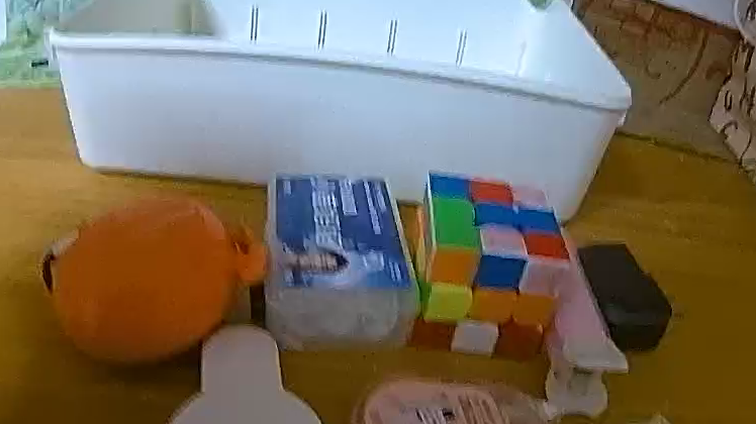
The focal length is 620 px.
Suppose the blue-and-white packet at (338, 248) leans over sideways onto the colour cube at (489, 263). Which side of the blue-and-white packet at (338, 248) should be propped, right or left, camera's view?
Right
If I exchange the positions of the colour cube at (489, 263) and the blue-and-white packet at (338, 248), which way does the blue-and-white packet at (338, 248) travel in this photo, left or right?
Right
